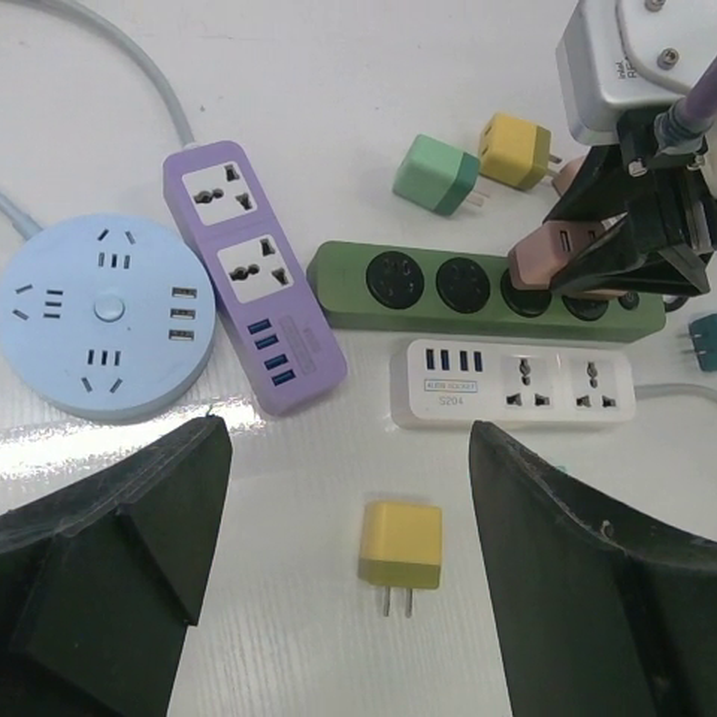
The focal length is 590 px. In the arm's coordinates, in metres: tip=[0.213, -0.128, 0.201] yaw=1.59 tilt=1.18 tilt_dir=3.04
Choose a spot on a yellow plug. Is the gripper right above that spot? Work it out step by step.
Yellow plug: pixel (402, 545)
Spot straight below the gripper: (261, 479)
Error right in the picture ≈ 0.075 m
Error up in the picture ≈ -0.035 m
Picture right, in the arm's axes = (cos(yaw), sin(yaw)) = (cos(1.59), sin(1.59)) = (-0.019, 1.000)
Picture up, in the arm's axes = (-sin(yaw), cos(yaw)) = (-1.000, -0.019)
Move = error right * picture right + error up * picture up = 0.075 * (-0.019, 1.000) + (-0.035) * (-1.000, -0.019) = (0.034, 0.076) m
Goal = tip + move = (0.213, -0.128) + (0.034, 0.076) = (0.247, -0.052) m
Length of the move = sqrt(0.034^2 + 0.076^2) = 0.083 m
Lined up (within 0.02 m)? 0.083 >= 0.02, so no
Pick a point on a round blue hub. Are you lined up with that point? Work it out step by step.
Round blue hub: pixel (106, 314)
Spot straight below the gripper: (261, 479)
Error right in the picture ≈ -0.087 m
Error up in the picture ≈ 0.078 m
Picture right, in the arm's axes = (cos(yaw), sin(yaw)) = (cos(1.59), sin(1.59)) = (-0.019, 1.000)
Picture up, in the arm's axes = (-sin(yaw), cos(yaw)) = (-1.000, -0.019)
Move = error right * picture right + error up * picture up = -0.087 * (-0.019, 1.000) + 0.078 * (-1.000, -0.019) = (-0.076, -0.088) m
Goal = tip + move = (0.213, -0.128) + (-0.076, -0.088) = (0.137, -0.216) m
Length of the move = sqrt((-0.076)^2 + (-0.088)^2) = 0.116 m
Lined up (within 0.02 m)? 0.116 >= 0.02, so no
